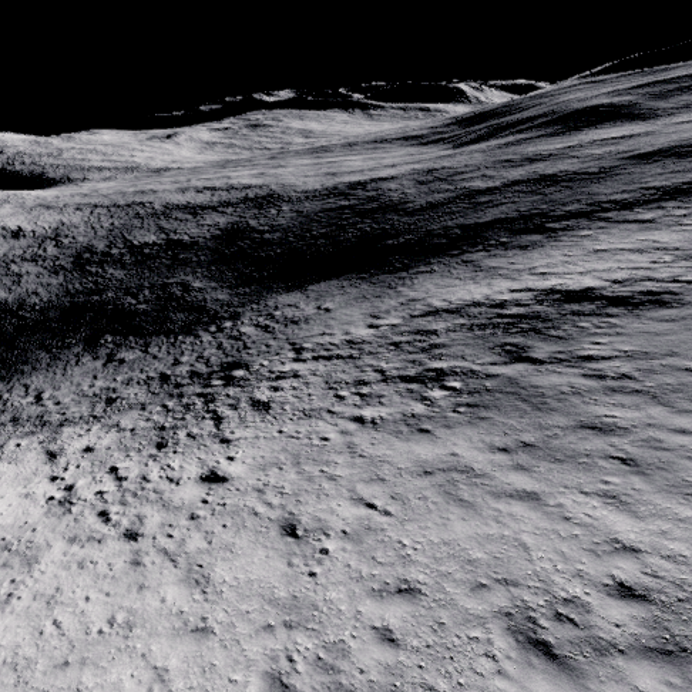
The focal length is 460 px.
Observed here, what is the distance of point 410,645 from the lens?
24.3 feet

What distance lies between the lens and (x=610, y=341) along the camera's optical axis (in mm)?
17748

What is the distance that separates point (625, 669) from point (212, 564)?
8340 mm

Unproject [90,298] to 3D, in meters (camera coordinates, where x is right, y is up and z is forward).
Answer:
(-30.08, 5.40, 52.64)

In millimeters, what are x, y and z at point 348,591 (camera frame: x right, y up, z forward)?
(30, -4972, 8813)

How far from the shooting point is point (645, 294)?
21178 mm

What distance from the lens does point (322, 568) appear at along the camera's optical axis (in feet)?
31.4

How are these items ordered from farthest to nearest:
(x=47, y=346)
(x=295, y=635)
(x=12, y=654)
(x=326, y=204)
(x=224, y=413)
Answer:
(x=326, y=204) > (x=47, y=346) > (x=224, y=413) > (x=12, y=654) > (x=295, y=635)

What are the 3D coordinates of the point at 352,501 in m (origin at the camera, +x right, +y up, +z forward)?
(0.15, -4.19, 11.84)

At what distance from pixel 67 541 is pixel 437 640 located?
11.4 m

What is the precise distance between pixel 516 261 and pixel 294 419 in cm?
2079

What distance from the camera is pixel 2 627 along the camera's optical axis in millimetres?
9629

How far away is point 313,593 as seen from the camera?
895 centimetres

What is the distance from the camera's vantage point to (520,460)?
12012mm

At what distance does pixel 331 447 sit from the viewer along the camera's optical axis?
49.5 feet

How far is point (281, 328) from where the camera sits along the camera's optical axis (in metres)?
33.8

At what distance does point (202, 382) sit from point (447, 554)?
69.2 ft

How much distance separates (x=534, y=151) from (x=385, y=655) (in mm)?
75458

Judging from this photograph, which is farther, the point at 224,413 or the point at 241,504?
the point at 224,413

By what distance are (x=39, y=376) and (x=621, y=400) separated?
41944mm

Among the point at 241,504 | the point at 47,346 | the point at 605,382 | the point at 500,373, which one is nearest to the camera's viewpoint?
the point at 241,504

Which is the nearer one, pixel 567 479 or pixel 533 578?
pixel 533 578

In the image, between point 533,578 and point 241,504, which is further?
point 241,504
